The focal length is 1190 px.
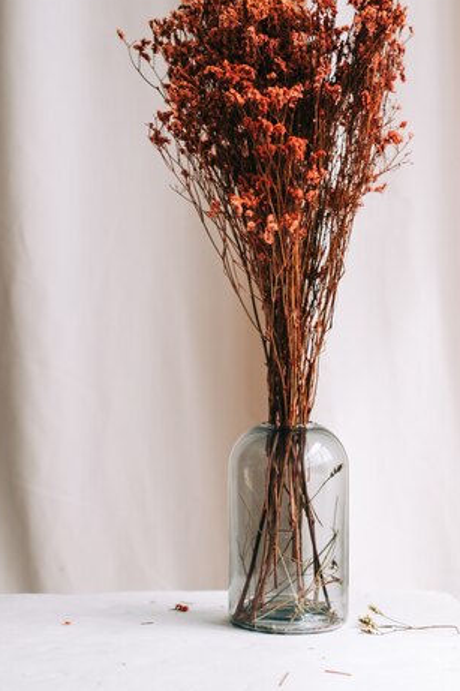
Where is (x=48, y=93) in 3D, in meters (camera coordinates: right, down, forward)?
(-0.30, -0.41, 1.93)

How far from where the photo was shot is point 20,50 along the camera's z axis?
191 centimetres

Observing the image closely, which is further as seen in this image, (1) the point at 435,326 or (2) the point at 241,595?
(1) the point at 435,326

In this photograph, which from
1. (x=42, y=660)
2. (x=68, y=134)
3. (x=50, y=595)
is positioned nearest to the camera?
(x=42, y=660)

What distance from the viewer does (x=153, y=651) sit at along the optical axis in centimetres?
126

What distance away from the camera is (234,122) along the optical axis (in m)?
1.26

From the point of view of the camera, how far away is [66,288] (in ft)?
6.39

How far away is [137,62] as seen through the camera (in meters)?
1.94

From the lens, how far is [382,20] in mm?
1245

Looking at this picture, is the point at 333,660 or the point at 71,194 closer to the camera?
the point at 333,660

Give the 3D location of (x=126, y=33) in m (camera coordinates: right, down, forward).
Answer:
(-0.17, -0.51, 1.94)

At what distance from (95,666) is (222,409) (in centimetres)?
82

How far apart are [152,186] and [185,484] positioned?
1.64 feet

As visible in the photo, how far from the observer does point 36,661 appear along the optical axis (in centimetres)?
121

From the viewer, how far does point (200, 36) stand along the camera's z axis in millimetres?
1274

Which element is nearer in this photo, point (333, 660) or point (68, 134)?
point (333, 660)

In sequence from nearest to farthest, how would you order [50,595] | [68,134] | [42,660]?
1. [42,660]
2. [50,595]
3. [68,134]

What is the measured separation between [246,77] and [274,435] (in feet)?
1.27

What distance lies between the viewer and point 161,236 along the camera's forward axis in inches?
77.5

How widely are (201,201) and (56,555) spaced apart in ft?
2.07

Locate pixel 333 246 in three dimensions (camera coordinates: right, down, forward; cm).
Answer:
(11, -11, 130)

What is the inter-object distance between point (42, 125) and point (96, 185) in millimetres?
130

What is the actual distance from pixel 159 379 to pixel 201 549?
0.29 metres
